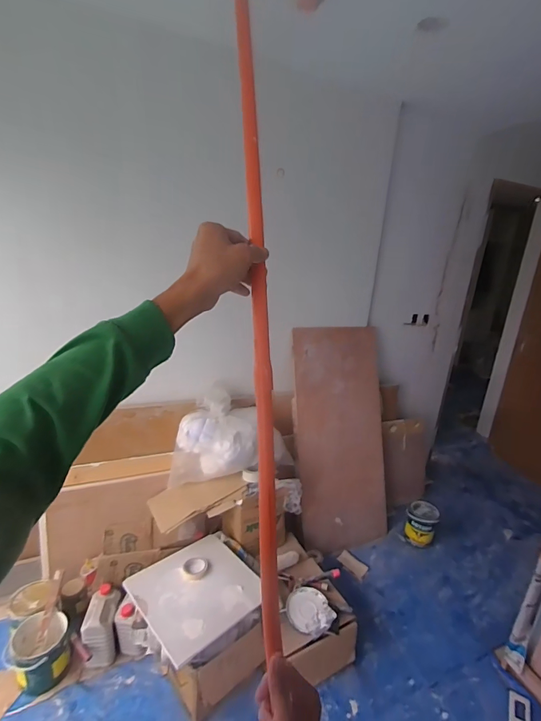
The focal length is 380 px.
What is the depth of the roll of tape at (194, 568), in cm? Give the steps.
Edge pixels: (182, 567), (209, 567)
Physical size ≈ 10.9 cm
Size in the image = 209 - 182 = 27 px
Distance = focal length · physical size / size in the image = 380 · 10.9 / 27 = 153.4 cm
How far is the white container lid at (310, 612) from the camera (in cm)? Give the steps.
Edge pixels: (294, 589), (322, 634)
Physical size ≈ 21.2 cm
Size in the image = √((322 - 294)² + (634 - 589)²) = 53 px
Distance = focal length · physical size / size in the image = 380 · 21.2 / 53 = 152.0 cm
